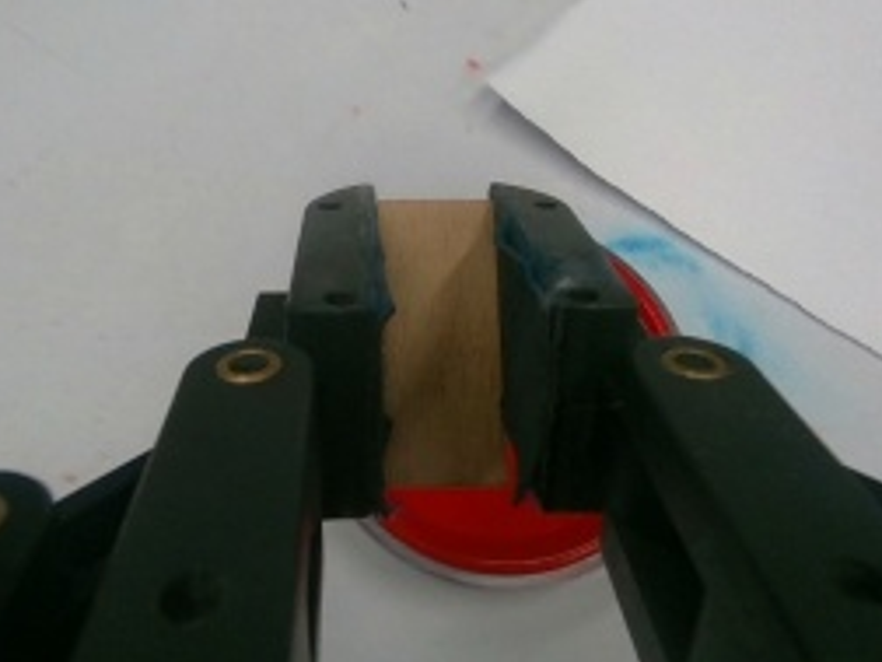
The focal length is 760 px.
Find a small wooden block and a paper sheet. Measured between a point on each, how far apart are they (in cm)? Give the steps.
Small wooden block: at (439, 338), depth ≈ 9.9 cm
Paper sheet: at (880, 138), depth ≈ 18.5 cm
Offset across the image ≈ 12.3 cm
Depth offset = 18.5 - 9.9 = 8.6 cm
Straight-line distance = √(offset across the image² + depth offset²) = √(12.3² + 8.6²) = 15.0 cm
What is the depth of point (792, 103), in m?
0.190
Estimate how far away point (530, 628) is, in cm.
15.3
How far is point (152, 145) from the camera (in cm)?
20.1
